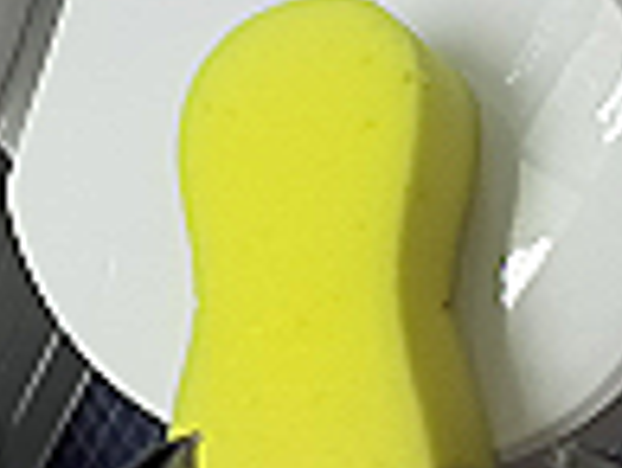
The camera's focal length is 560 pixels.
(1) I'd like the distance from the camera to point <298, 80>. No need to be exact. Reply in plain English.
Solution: It's 22 centimeters away.
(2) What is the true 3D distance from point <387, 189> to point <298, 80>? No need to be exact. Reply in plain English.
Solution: About 6 centimeters.
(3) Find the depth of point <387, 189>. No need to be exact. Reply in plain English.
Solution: The depth is 20 centimeters.
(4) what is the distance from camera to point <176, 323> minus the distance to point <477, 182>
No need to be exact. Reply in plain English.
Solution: Something like 10 centimeters.
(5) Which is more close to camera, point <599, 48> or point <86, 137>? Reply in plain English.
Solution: Going with point <599, 48>.
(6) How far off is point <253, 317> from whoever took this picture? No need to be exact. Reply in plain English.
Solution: Looks like 22 centimeters.
